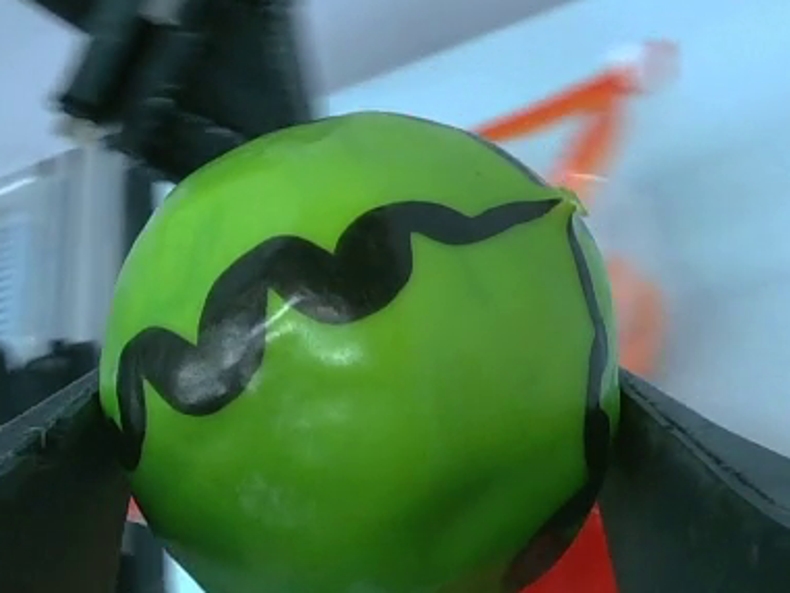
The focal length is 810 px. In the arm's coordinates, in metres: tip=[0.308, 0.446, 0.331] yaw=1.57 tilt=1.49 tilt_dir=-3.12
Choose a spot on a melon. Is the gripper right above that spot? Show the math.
Melon: at (363, 347)
Where the gripper would land: (365, 378)
Offset right in the image ≈ 0.015 m
Offset up in the image ≈ -0.020 m (measured in the arm's xy plane; from this camera angle, the point appears above the landing spot)
Image right, in the arm's axes = (cos(yaw), sin(yaw)) = (cos(1.57), sin(1.57)) = (0.001, 1.000)
Image up, in the arm's axes = (-sin(yaw), cos(yaw)) = (-1.000, 0.001)
Move = offset right × image right + offset up × image up = 0.015 × (0.001, 1.000) + (-0.020) × (-1.000, 0.001) = (0.020, 0.015) m
Target = tip + move = (0.308, 0.446) + (0.020, 0.015) = (0.328, 0.461) m
Distance to move = √(0.020² + 0.015²) = 0.025 m
Lined up (within 0.02 m)? 0.025 ≥ 0.02, so no
